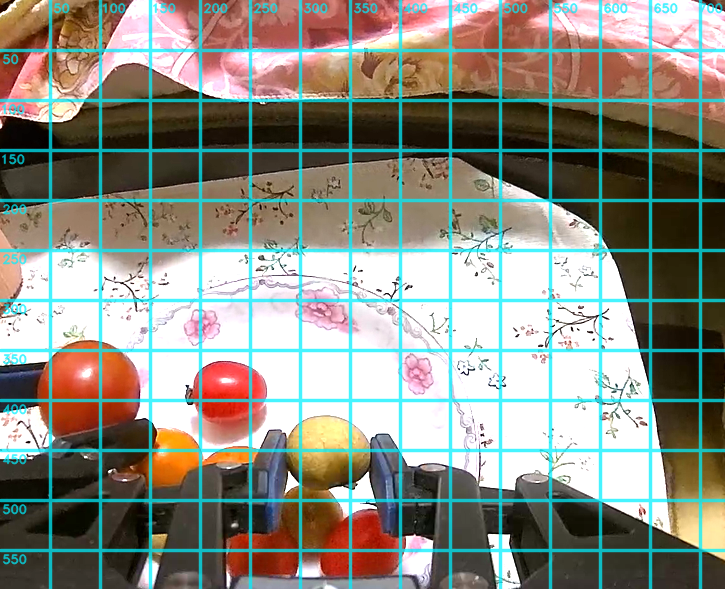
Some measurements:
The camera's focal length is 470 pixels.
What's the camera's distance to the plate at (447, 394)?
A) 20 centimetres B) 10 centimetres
A) 20 centimetres
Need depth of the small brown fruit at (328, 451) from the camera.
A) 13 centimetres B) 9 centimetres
A) 13 centimetres
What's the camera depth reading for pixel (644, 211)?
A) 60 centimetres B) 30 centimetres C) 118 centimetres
B) 30 centimetres
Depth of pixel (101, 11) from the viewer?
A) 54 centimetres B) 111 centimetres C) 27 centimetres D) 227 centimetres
C) 27 centimetres
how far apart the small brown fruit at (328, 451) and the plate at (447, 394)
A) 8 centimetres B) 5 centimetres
A) 8 centimetres
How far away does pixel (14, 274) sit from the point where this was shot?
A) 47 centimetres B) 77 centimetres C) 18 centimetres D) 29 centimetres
D) 29 centimetres
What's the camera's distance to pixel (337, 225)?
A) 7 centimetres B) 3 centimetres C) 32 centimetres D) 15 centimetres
C) 32 centimetres
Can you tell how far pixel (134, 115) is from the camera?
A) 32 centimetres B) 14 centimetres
A) 32 centimetres
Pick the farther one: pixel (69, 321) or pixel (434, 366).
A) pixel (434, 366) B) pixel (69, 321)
B) pixel (69, 321)
